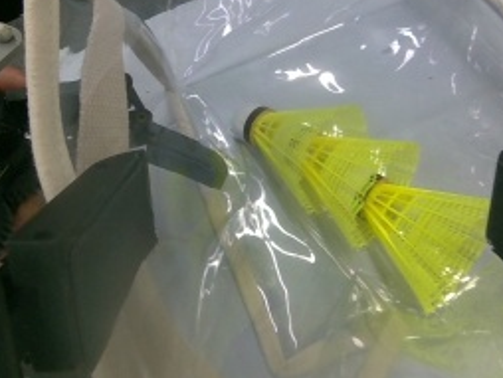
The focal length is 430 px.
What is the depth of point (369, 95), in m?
0.292
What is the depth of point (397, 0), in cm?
32.4
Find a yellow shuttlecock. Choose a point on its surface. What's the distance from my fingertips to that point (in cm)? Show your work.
Where the fingertips would meet: at (314, 176), depth ≈ 11.2 cm
Yellow shuttlecock: at (424, 222), depth ≈ 21.0 cm
Forward = object depth - fingertip depth = 21.0 - 11.2 = 9.8 cm
Right of the fingertips ≈ 6.2 cm
Down from the fingertips ≈ 3.0 cm
Straight-line distance = √(forward² + right² + down²) = √(9.8² + 6.2² + 3.0²) = 12.0 cm
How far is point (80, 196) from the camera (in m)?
0.077
